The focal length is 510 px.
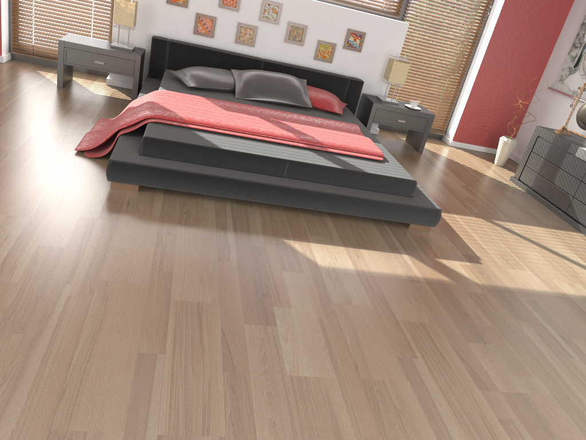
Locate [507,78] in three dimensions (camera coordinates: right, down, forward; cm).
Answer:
(246, -162, 582)

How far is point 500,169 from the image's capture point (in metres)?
5.60

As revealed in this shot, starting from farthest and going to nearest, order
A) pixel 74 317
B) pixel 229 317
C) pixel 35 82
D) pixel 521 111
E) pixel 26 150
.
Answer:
1. pixel 521 111
2. pixel 35 82
3. pixel 26 150
4. pixel 229 317
5. pixel 74 317

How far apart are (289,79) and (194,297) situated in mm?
2931

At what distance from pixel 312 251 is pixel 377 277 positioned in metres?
0.40

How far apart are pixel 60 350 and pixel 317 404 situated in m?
0.95

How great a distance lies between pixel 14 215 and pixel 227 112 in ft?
5.67

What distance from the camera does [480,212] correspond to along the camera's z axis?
417cm

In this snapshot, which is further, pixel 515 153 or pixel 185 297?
pixel 515 153

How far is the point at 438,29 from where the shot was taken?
18.6ft

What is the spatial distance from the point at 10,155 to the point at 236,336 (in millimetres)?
2032

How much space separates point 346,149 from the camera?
3692 millimetres

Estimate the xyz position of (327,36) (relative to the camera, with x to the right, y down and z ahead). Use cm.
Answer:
(35, -188, 520)

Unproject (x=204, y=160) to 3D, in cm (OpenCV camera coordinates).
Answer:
(-56, -38, 319)

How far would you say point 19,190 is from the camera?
2773 mm

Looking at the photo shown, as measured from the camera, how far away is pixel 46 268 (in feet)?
7.27

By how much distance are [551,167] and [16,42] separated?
5323 millimetres

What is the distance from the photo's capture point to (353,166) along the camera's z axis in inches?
137

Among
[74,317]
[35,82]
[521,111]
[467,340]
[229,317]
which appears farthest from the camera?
[521,111]

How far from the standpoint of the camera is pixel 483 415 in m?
2.01

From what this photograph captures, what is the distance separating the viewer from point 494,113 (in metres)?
5.99

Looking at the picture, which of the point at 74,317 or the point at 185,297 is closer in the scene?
the point at 74,317

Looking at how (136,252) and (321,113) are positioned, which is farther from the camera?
(321,113)
